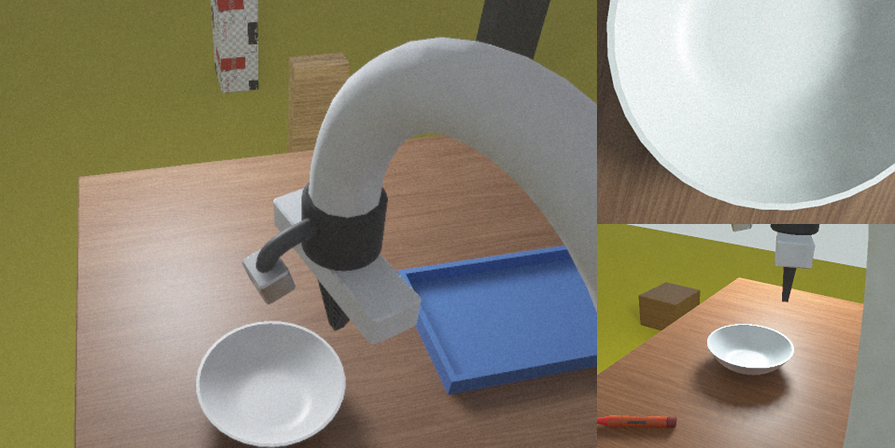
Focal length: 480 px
> Depth reading at point <721, 34>? Tell me briefly.
Looks like 0.228 m.
> Work out which of point <625, 64> and point <817, 126> is closer to the camera. Answer in a sentence.
The nearer one is point <625, 64>.
> distance from point <721, 34> to the bowl @ <790, 59>? Tell me briefly.
Approximately 0.036 m.
> Any idea how far point <625, 64> is from point <817, 126>? Tell me briefly.
Close to 0.099 m.
> Say whether the bowl @ <790, 59> is located less than 0.6 m from the camera that shot this. Reply YES or NO.
YES
> Is point <762, 1> out past 0.49 m from the camera? Reply YES or NO.
NO
